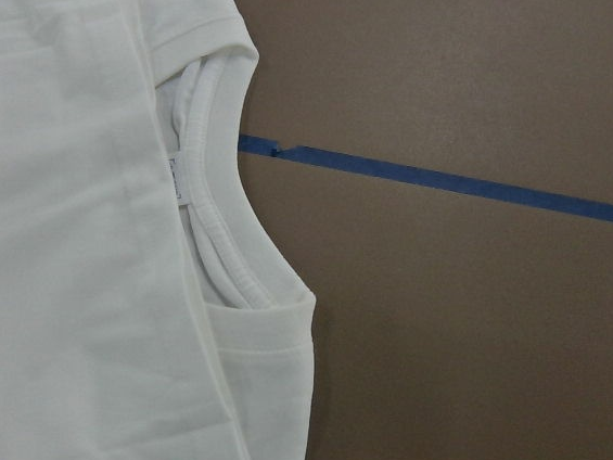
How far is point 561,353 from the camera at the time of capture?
25.5cm

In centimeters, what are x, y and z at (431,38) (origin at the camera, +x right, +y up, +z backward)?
(7.5, 11.5, -30.0)

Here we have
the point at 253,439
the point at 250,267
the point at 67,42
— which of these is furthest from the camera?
the point at 67,42

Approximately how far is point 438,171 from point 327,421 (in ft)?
0.47

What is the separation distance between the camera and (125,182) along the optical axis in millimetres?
262

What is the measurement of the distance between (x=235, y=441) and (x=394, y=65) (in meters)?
0.22

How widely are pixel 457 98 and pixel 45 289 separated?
243mm

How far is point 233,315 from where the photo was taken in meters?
0.25

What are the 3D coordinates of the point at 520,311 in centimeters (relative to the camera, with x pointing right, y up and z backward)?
(11.1, -4.3, -26.0)

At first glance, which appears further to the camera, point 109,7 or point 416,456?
point 109,7

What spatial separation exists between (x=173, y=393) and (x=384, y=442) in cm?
10.4

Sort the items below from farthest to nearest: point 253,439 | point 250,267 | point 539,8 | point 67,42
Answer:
point 539,8
point 67,42
point 250,267
point 253,439

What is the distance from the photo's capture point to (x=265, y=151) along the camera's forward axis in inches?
10.92

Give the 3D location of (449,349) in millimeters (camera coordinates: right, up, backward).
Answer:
(73, -61, -253)

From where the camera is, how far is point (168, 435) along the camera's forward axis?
23.3 centimetres

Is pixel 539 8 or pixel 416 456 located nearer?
pixel 416 456

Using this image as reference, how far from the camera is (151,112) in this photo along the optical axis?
273mm

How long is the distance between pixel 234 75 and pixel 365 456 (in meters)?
0.21

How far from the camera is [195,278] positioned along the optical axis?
254mm

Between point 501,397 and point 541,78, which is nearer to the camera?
point 501,397

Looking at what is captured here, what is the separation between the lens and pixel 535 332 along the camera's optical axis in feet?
0.84

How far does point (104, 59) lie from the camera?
0.928 feet

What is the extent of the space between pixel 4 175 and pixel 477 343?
258 millimetres
